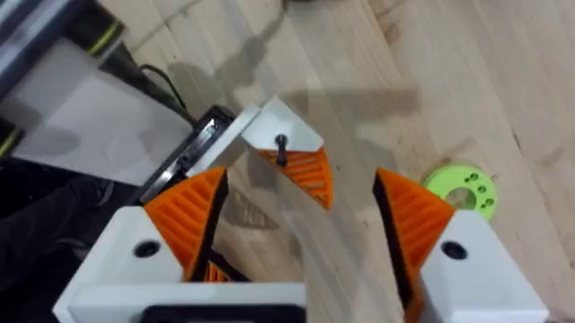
camera range to the point at (164,49) (cm): 40.1
nearer the camera, the point at (463,185) or the point at (109,109): point at (109,109)
spatial distance the point at (305,251) to the point at (164,49) (cm): 31.3
d(the point at (527,119), the point at (109,109)) (cm): 43.7
depth reading for the point at (57,237) (cm): 106.7
distance camera to the point at (527,119) (cm): 39.2
